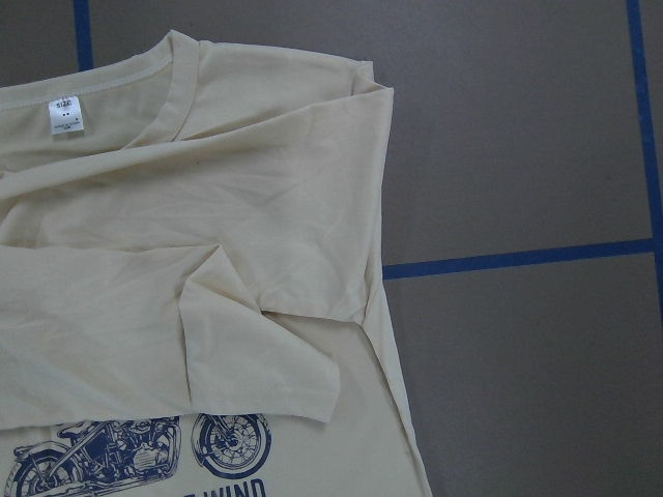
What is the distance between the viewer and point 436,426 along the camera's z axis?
1.114ft

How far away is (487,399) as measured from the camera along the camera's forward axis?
1.125 ft

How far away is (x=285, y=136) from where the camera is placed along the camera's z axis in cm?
33.9

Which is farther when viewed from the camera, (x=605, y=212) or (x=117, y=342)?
(x=605, y=212)

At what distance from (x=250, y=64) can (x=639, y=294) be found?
0.33 metres

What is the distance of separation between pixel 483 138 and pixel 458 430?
0.21m

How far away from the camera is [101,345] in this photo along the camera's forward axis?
1.063 ft

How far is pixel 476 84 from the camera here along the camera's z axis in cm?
34.9

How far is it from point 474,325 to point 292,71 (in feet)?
0.73

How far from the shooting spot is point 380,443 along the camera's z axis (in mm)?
335

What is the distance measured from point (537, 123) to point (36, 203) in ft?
1.17

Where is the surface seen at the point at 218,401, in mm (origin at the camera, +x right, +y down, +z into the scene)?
(-78, 102, 329)

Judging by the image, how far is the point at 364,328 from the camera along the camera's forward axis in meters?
0.34

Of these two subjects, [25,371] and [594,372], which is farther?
[594,372]

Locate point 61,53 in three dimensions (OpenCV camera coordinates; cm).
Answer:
(-18.6, -13.7, 33.1)

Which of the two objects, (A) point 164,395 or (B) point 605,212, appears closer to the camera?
(A) point 164,395

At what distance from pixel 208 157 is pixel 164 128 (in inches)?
1.46

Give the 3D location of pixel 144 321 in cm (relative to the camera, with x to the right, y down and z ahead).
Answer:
(-12.8, 4.8, 32.8)

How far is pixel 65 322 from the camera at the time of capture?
1.053 feet

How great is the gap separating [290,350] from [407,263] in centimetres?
10.2

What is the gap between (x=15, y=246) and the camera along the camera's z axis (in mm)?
325
